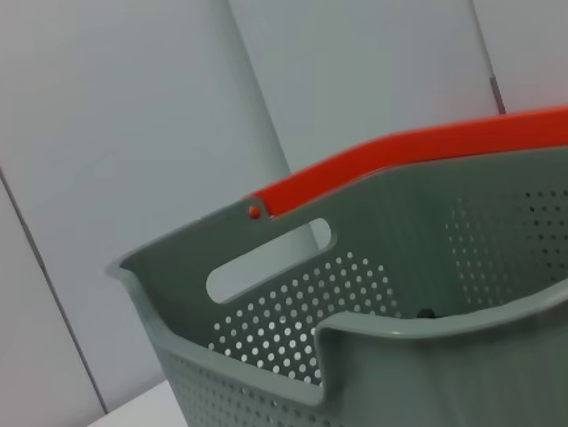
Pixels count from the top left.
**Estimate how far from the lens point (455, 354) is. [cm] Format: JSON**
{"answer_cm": 23.6}

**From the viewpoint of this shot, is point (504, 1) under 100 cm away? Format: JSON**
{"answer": true}

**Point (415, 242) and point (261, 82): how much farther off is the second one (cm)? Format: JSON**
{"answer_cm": 26.1}

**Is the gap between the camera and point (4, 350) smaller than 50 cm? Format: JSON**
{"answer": false}

